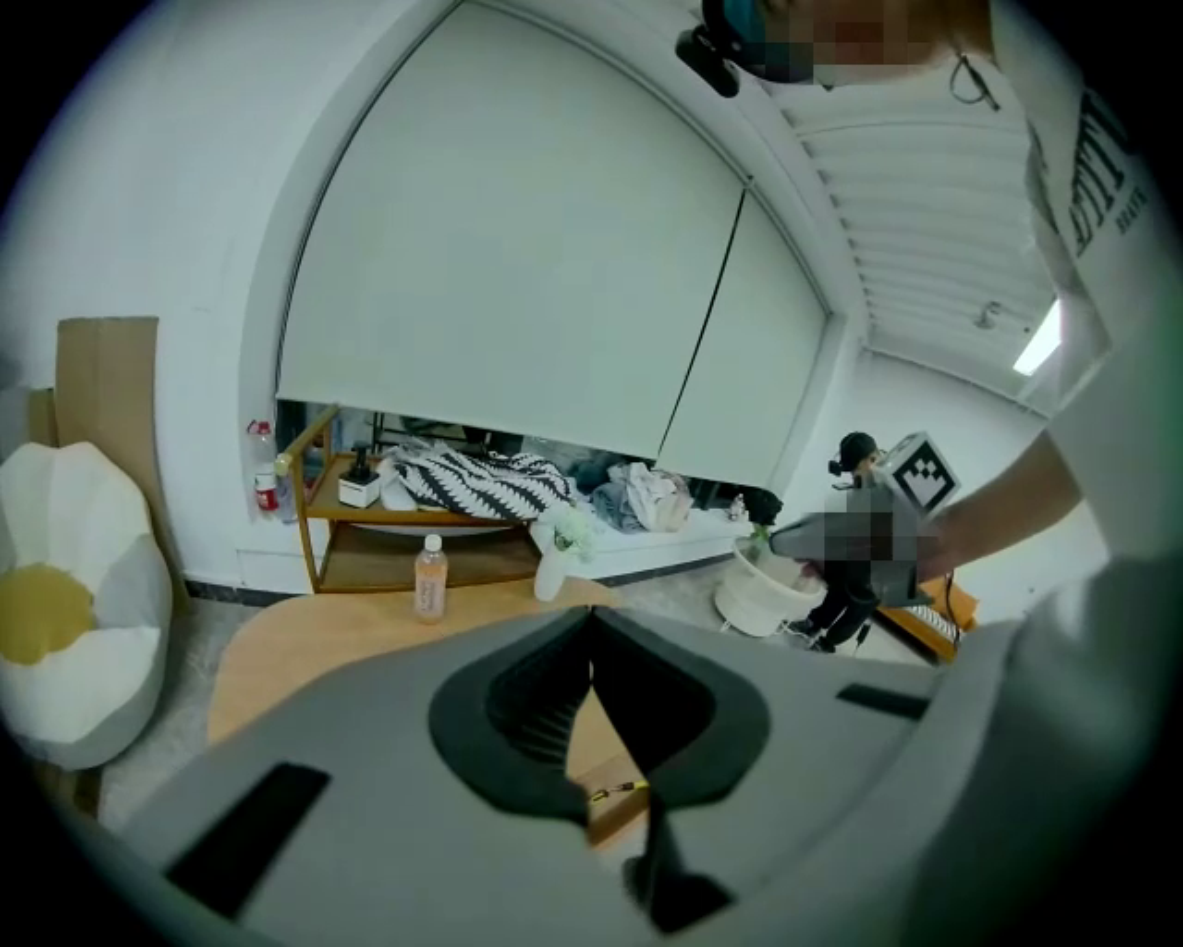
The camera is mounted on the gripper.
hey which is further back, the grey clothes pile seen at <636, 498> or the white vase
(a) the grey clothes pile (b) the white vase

a

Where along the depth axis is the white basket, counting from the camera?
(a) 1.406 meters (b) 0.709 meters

a

